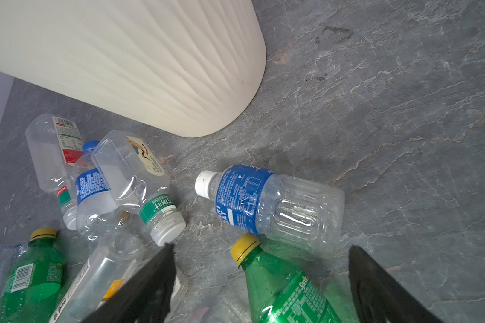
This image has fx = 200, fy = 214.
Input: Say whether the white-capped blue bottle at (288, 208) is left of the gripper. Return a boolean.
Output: False
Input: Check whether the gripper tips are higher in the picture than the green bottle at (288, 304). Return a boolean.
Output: True
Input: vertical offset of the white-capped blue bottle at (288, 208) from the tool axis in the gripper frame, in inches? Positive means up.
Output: -1.7
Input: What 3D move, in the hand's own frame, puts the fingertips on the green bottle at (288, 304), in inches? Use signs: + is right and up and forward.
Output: (0.9, -3.8, 1.2)
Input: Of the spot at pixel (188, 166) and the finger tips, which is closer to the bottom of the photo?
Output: The finger tips
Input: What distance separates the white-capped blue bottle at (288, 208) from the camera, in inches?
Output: 7.1
